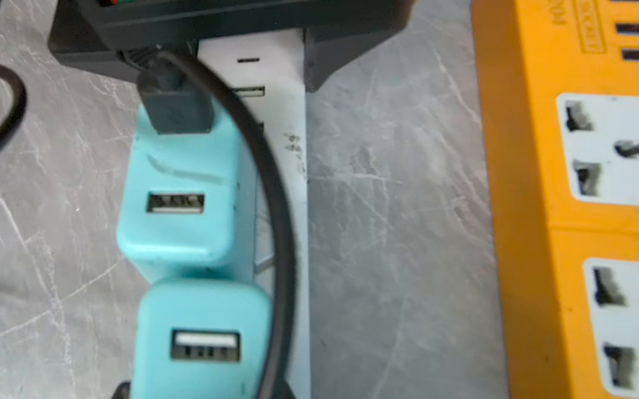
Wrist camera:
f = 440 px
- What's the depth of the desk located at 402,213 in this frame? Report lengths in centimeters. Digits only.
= 18.2
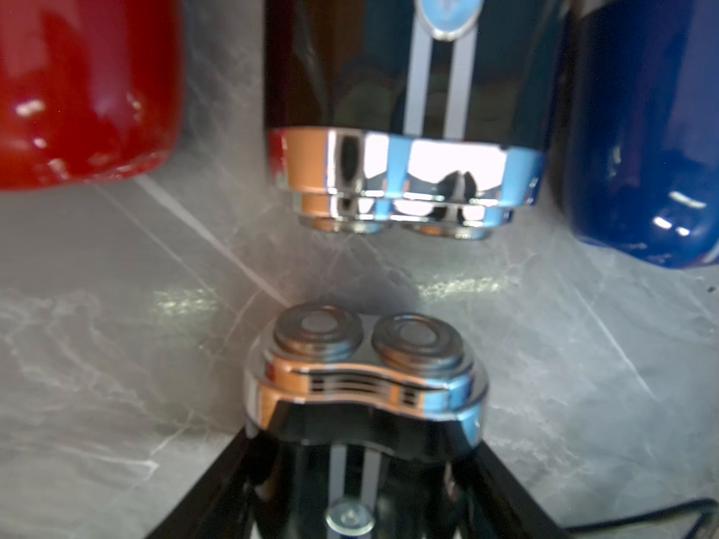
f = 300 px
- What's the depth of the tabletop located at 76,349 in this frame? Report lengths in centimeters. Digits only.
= 8.3
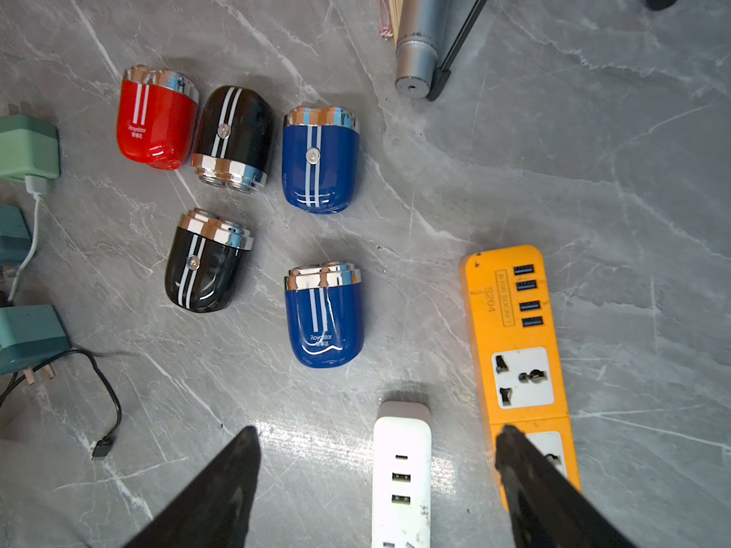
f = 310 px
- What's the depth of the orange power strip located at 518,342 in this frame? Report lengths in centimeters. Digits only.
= 19.3
